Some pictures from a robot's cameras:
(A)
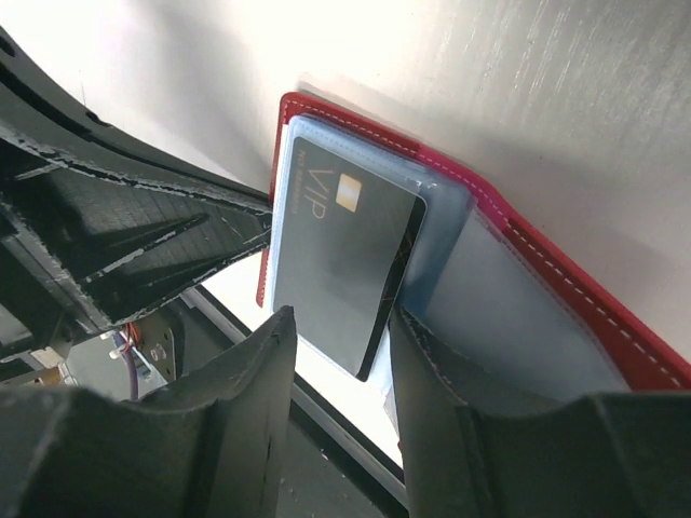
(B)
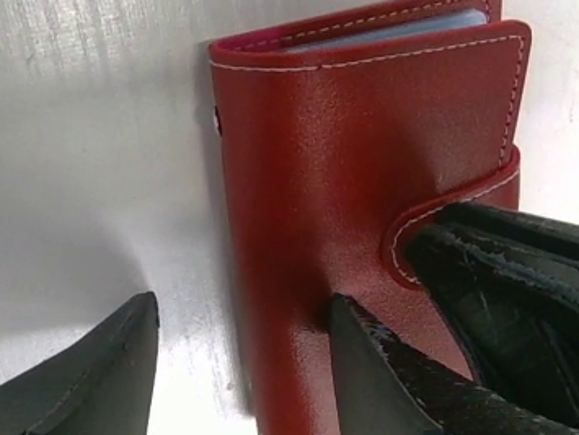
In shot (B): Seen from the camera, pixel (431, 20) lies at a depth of 154 millimeters.
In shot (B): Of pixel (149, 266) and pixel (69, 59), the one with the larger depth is pixel (149, 266).
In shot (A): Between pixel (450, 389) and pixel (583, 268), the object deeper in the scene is pixel (583, 268).
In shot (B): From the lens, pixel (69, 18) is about 119 millimeters away.
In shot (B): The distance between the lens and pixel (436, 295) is 146 millimeters.
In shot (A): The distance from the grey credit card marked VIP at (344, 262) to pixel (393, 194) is 35 millimeters.
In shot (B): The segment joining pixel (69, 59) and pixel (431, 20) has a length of 86 millimeters.
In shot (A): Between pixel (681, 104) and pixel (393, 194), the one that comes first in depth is pixel (681, 104).
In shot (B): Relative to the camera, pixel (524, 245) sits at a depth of 141 millimeters.
